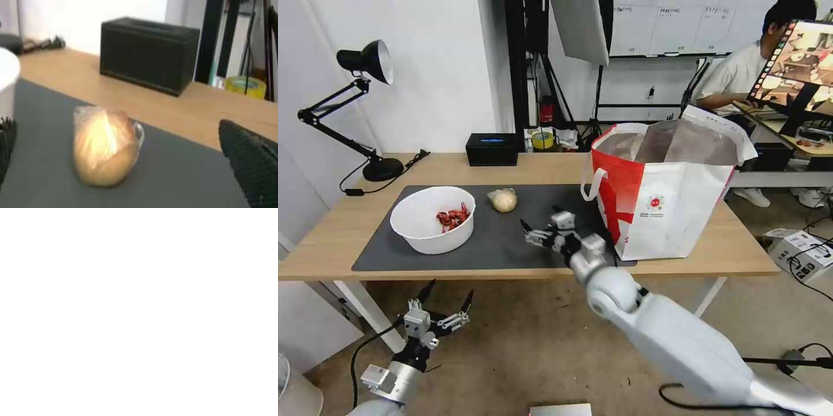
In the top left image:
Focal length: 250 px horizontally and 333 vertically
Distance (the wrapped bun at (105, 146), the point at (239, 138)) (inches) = 7.1
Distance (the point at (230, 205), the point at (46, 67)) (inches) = 19.6
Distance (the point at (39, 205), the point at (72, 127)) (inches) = 5.8
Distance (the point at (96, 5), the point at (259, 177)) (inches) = 27.0
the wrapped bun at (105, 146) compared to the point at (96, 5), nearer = wrapped bun at (105, 146)
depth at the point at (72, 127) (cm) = 40.1
